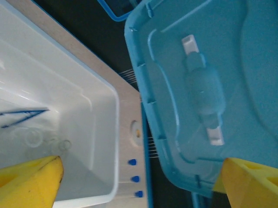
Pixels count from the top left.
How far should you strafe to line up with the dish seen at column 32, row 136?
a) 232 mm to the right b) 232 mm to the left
b)
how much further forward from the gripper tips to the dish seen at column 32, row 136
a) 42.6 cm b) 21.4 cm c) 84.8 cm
b)
